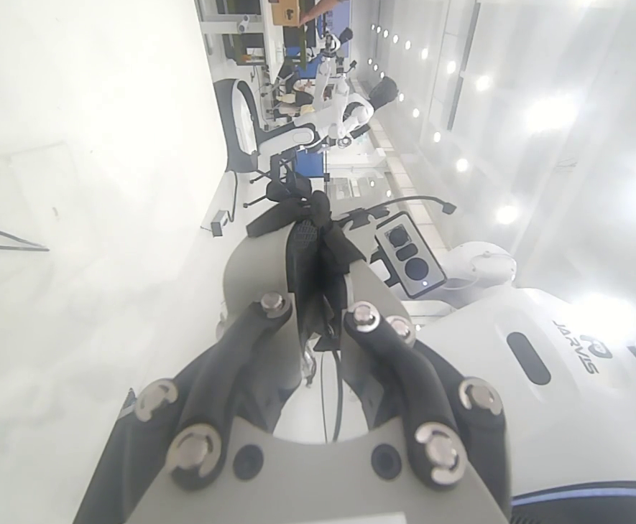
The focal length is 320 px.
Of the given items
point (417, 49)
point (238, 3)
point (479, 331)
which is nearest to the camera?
point (479, 331)

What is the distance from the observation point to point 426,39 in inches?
227.94

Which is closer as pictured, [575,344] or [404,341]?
[404,341]

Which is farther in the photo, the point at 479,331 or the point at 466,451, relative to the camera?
the point at 479,331

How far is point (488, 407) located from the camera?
0.241 feet

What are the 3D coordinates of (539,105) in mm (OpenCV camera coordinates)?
(3051, -2174, 4145)

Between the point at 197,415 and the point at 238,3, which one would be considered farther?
the point at 238,3

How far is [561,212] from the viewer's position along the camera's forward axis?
414.9 centimetres

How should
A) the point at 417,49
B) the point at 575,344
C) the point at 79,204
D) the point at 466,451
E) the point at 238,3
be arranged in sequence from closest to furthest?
the point at 466,451 → the point at 79,204 → the point at 575,344 → the point at 238,3 → the point at 417,49

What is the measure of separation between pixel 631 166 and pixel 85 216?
494.6 centimetres

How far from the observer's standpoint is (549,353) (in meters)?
0.39

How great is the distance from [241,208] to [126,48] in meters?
3.17

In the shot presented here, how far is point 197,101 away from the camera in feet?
1.94

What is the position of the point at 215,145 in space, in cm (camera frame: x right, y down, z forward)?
(-22.4, -26.2, 69.0)

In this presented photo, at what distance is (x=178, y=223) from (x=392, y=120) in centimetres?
704.6

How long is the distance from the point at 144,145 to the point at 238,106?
85.05 inches

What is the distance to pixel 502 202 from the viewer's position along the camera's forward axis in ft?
15.93

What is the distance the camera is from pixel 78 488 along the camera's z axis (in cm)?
30.6

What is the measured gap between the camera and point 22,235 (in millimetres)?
245

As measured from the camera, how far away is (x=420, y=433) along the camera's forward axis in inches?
2.57

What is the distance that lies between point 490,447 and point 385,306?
4.4 centimetres

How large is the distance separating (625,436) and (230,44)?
3.58m

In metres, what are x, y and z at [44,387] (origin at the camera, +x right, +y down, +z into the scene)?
(-0.214, 0.096, 0.268)
